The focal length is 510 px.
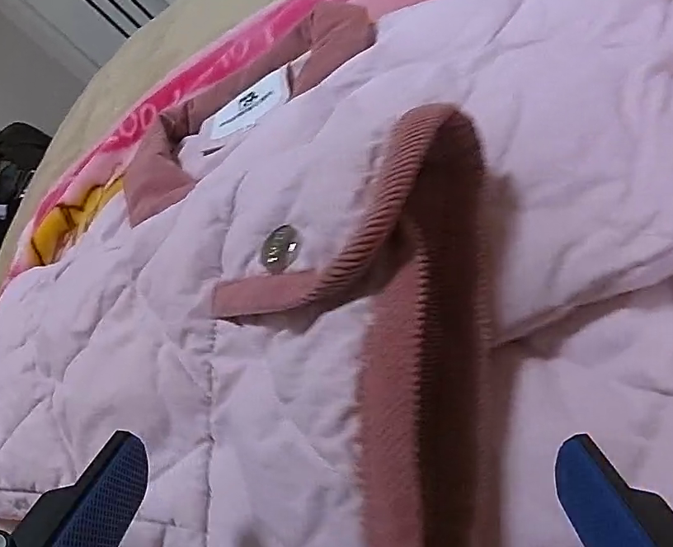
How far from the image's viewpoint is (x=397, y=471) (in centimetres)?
10.6

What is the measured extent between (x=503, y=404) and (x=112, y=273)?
0.596 feet

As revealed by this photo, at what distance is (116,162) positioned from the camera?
573 mm

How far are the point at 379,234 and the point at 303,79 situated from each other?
22.3cm

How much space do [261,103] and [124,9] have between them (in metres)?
3.052

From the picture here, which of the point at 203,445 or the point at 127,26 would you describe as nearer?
the point at 203,445

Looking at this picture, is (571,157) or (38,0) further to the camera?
(38,0)

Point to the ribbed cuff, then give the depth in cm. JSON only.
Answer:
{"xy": [422, 335], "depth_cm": 12.1}

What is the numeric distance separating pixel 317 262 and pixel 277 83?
0.281 m

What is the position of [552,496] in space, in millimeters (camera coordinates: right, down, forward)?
(59, 60, 120)

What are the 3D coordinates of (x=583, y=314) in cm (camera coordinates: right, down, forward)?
(7.6, 1.2, 14.2)

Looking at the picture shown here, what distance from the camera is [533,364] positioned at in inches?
5.69

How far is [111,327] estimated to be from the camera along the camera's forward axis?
207mm

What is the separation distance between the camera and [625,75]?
14.9 cm

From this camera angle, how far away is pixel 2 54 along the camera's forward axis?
2362mm

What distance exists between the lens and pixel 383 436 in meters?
0.111

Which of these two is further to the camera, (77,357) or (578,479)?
(77,357)

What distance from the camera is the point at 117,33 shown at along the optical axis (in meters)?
2.797
